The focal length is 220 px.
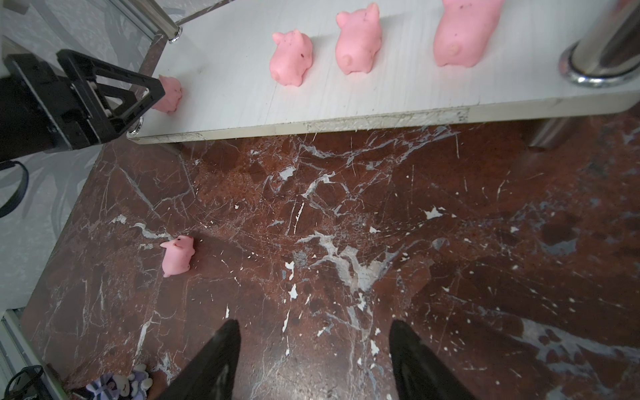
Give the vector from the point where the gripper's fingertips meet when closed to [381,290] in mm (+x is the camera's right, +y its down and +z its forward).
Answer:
(59, 18, 91)

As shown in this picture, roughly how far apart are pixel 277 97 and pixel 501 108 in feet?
0.558

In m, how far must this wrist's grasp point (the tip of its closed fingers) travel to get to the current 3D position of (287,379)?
0.141

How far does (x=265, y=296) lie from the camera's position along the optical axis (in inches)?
9.05

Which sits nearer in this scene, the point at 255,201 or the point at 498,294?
the point at 498,294

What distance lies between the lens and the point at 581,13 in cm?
12.4

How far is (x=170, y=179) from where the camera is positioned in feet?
1.211

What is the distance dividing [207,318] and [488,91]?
12.27 inches

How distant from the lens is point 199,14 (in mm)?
529

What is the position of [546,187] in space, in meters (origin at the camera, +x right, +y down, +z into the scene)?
(0.167, -0.010, 0.160)

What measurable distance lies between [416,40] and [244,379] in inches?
12.06

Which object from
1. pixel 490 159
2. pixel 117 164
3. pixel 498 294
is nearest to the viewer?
pixel 498 294

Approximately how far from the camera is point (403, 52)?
167 millimetres

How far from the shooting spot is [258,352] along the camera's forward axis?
0.706ft

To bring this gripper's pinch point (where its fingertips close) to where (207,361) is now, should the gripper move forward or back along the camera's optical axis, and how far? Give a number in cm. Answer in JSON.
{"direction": "back", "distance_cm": 2.4}

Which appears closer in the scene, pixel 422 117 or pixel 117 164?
pixel 422 117

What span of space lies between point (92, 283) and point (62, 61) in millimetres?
351

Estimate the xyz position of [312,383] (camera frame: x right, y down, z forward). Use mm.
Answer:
(1, 141, 187)

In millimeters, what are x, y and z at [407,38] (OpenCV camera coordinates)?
(72, -115, 169)

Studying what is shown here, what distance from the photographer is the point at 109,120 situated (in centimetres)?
19.9

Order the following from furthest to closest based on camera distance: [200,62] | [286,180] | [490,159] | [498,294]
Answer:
[200,62]
[286,180]
[490,159]
[498,294]

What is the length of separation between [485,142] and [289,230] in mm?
191

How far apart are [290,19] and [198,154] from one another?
0.224 metres

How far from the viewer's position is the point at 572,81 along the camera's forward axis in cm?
11.7

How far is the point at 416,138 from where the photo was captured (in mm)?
212

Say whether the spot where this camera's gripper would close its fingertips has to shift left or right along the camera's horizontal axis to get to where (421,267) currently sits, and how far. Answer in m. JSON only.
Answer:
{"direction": "right", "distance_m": 0.088}

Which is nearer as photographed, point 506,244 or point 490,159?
point 506,244
